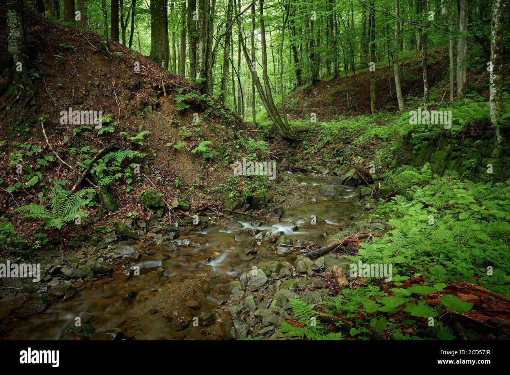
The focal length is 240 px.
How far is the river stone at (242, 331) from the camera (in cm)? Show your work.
Edge pixels: (242, 322), (242, 339)
True span ~ 26.6 cm
Span in the image = 339 - 322 = 17 px
Distance = focal length * true span / span in the image = 240 * 26.6 / 17 = 375.5 cm
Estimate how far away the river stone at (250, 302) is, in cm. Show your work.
Edge pixels: (251, 294), (251, 310)
True span ~ 29.1 cm
Span in the image = 310 - 294 = 16 px
Distance = focal length * true span / span in the image = 240 * 29.1 / 16 = 436.5 cm
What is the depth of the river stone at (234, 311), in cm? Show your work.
Edge pixels: (226, 308), (243, 308)
True span ~ 31.0 cm
Span in the image = 243 - 226 = 17 px
Distance = focal length * true span / span in the image = 240 * 31.0 / 17 = 437.6 cm
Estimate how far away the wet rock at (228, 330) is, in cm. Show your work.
Edge pixels: (226, 321), (226, 339)
True span ~ 29.3 cm
Span in the image = 339 - 321 = 18 px
Distance = focal length * true span / span in the image = 240 * 29.3 / 18 = 390.7 cm
